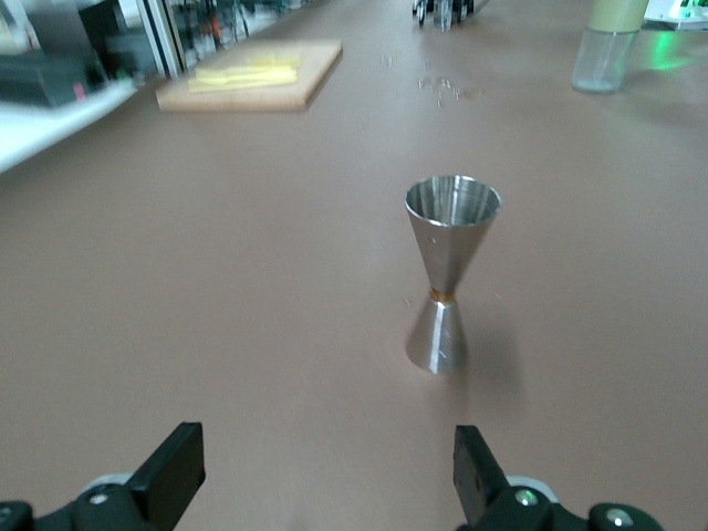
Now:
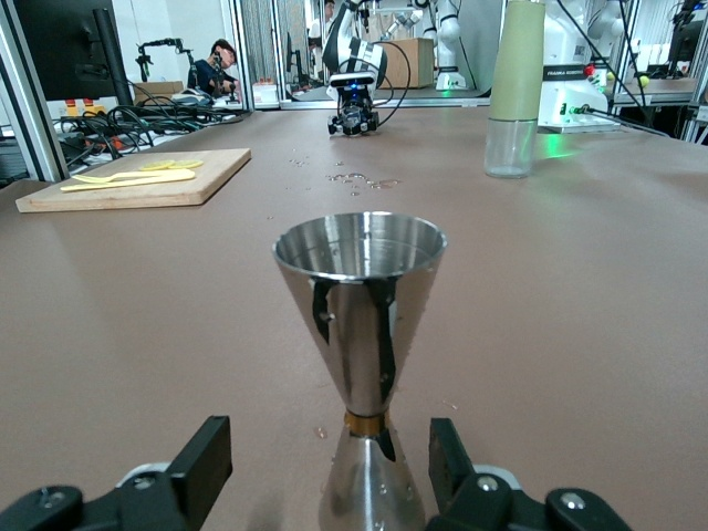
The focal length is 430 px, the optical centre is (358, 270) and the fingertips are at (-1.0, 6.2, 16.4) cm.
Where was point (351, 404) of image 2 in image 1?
[434, 284]
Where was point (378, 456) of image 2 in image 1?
[447, 316]
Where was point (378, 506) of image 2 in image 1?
[444, 342]
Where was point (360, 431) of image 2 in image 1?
[437, 299]
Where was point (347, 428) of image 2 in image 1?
[431, 296]
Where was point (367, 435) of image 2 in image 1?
[442, 303]
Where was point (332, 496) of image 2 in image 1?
[414, 335]
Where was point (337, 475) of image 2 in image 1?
[419, 323]
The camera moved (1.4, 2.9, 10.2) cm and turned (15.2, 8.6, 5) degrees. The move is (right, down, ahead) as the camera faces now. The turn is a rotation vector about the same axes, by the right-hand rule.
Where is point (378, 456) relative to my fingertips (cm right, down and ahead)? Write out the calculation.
Same point in image 1: (447, 316)
Lens distortion: small
Without the rotation = (447, 316) rotated by (-15.2, -8.6, -5) degrees = (393, 430)
Shift in y = 430 - 456 = -26 px
Pixels from centre = 430 - 270 = 160 px
Depth = (focal length * move down - pixels from centre * move ahead) / shift = (430 * 2.9 - 160 * 10.2) / (-26) = (1247 - 1632) / (-26) = -385 / (-26) = 14.8 cm
Right of the camera = (x - centre x) * depth / focal length = (378 - 358) * 14.8 / 430 = 0.7 cm
Down from the camera = (y - centre y) * depth / focal length = (456 - 270) * 14.8 / 430 = 6.4 cm
Offset = (right, down, depth) - fingertips = (0.7, 6.4, 14.8) - (-1.0, 6.2, 16.4) = (1.7, 0.2, -1.6) cm
Between the fingers? yes
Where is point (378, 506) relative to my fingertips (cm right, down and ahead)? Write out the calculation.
Same point in image 1: (444, 342)
Lens distortion: small
Without the rotation = (444, 342) rotated by (-15.2, -8.6, -5) degrees = (394, 459)
Shift in y = 459 - 506 = -47 px
Pixels from centre = 459 - 270 = 189 px
Depth = (focal length * move down - pixels from centre * move ahead) / shift = (430 * 2.9 - 189 * 10.2) / (-47) = (1247 - 1927.8) / (-47) = -680.8 / (-47) = 14.5 cm
Right of the camera = (x - centre x) * depth / focal length = (378 - 358) * 14.5 / 430 = 0.7 cm
Down from the camera = (y - centre y) * depth / focal length = (506 - 270) * 14.5 / 430 = 8.0 cm
Offset = (right, down, depth) - fingertips = (0.7, 8.0, 14.5) - (-1.0, 6.2, 16.4) = (1.7, 1.8, -1.9) cm
Between the fingers? maybe
